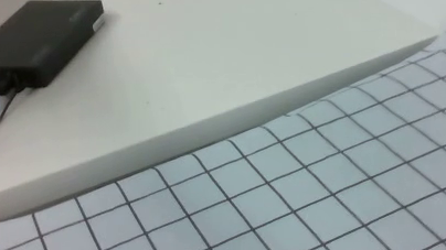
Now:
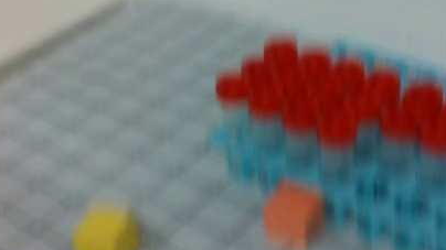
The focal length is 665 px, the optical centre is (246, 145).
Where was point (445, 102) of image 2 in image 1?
out of view
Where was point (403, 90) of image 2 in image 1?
out of view
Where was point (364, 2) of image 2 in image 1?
out of view
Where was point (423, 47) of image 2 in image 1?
out of view
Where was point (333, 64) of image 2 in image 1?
out of view
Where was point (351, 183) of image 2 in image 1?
out of view
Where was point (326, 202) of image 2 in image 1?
out of view
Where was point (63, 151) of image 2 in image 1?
[320, 223]
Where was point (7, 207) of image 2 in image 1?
out of view
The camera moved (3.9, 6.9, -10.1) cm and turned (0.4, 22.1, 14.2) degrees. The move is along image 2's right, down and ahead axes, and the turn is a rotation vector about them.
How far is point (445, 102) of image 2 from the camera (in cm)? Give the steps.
In image 1: out of view, so can't triangulate
Depth ~ 48.3 cm
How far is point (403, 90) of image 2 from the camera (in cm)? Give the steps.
In image 1: out of view, so can't triangulate
Depth ~ 49.4 cm
